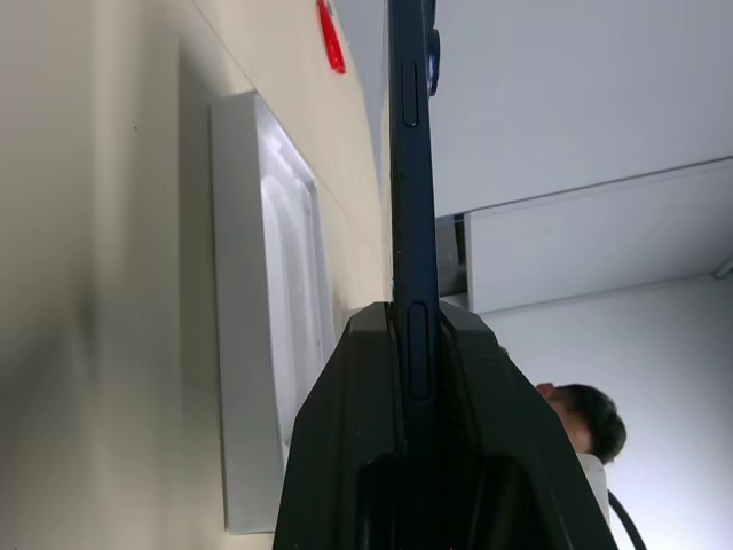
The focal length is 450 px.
**Question:** Need to know if the point at (x=8, y=413) is further from the camera than the point at (x=119, y=214). (yes/no)
**Answer:** no

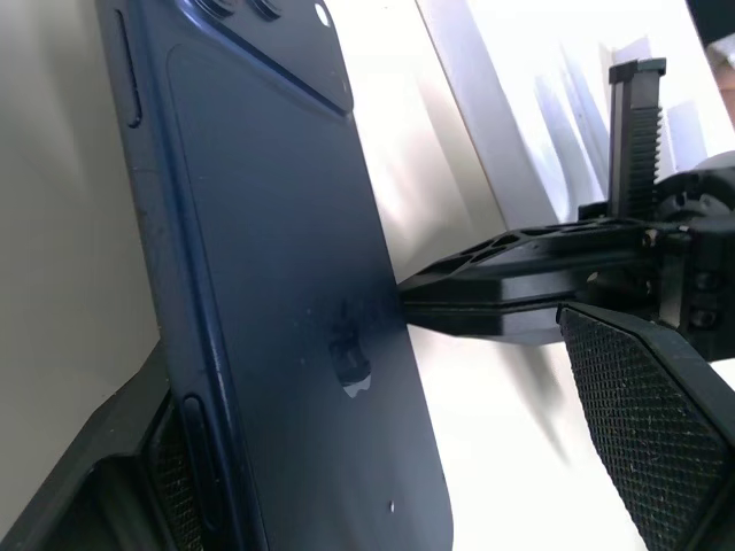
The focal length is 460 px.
**Question:** Need to know if the point at (x=623, y=436) is further from the camera than the point at (x=726, y=495). (yes/no)
**Answer:** yes

